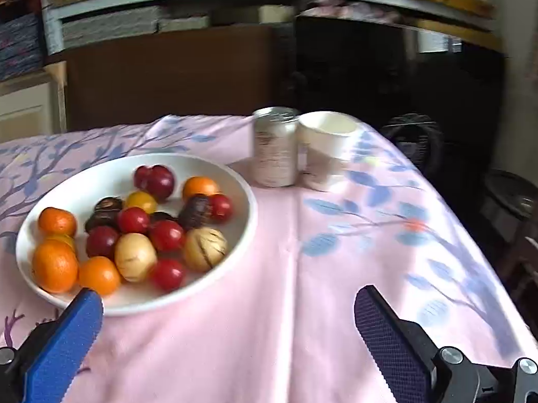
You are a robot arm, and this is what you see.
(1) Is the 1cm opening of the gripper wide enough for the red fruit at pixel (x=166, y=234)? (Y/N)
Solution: N.
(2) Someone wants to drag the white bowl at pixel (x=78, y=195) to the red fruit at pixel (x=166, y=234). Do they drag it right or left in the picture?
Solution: right
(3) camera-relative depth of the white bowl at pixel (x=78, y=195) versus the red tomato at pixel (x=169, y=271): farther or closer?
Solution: farther
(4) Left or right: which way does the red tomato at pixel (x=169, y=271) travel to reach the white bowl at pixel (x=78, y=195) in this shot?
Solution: left
